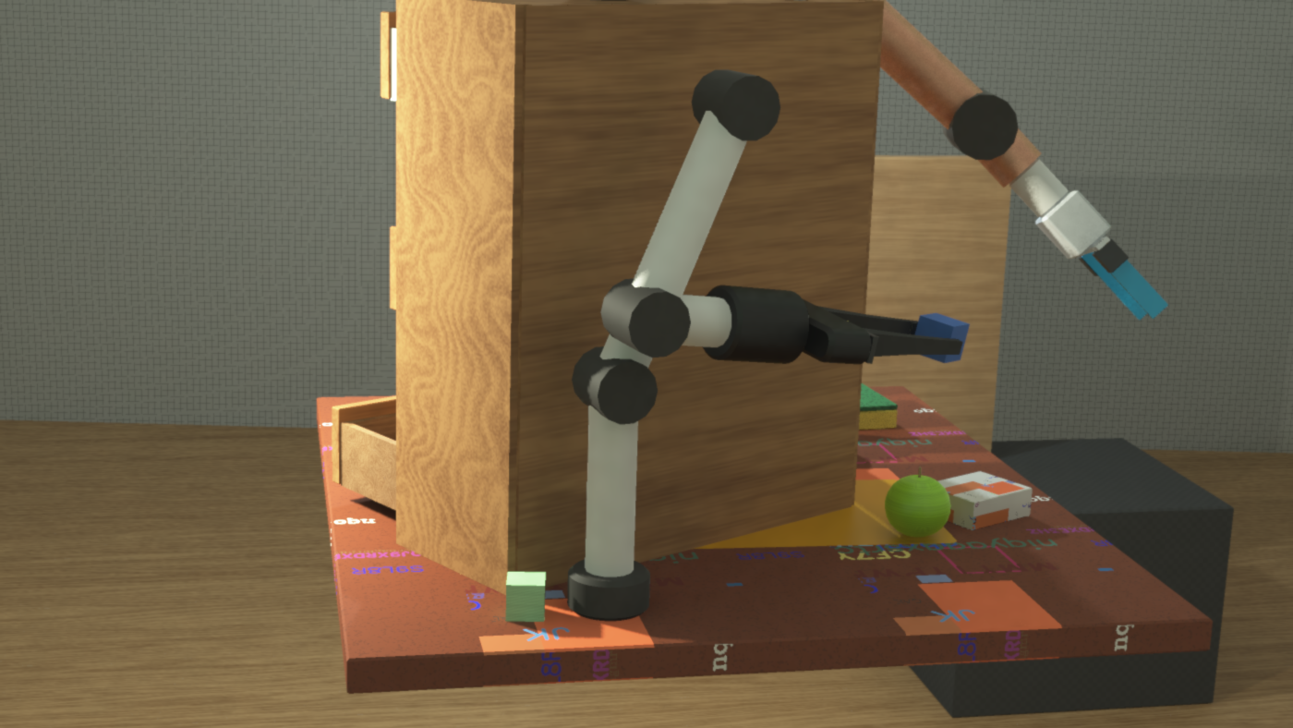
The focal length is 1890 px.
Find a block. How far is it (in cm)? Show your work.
Pixel: (525, 596)
Edges: (525, 572), (525, 621)
Size in the image = 621 - 572 = 49 px
Physical size ≈ 4.0 cm
Distance from the camera = focal length × physical size / size in the image = 1890 × 4.0 / 49 = 154.3 cm
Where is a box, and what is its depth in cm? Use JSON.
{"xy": [985, 500], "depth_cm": 183.2}
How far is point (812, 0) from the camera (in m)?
1.757
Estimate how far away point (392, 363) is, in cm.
540.8
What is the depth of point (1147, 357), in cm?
543.6
